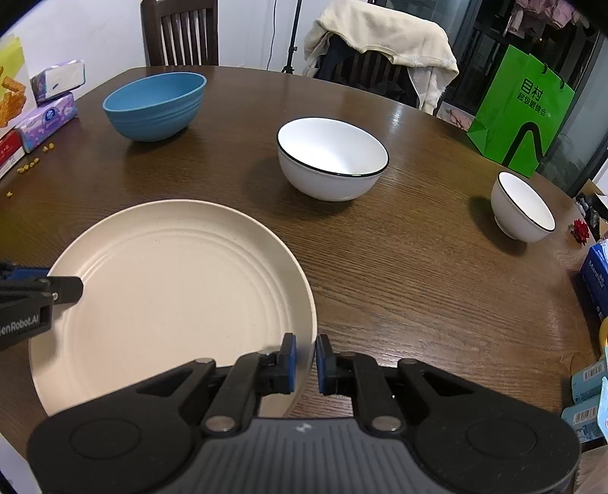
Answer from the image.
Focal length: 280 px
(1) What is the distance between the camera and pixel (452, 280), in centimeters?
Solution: 26.6
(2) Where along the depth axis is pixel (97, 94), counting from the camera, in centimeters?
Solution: 43.3
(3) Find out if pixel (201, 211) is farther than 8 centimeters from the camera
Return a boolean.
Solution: True
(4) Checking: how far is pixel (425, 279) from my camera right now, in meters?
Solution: 0.260
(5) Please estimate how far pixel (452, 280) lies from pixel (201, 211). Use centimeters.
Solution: 24.5
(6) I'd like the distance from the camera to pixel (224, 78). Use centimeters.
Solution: 48.9
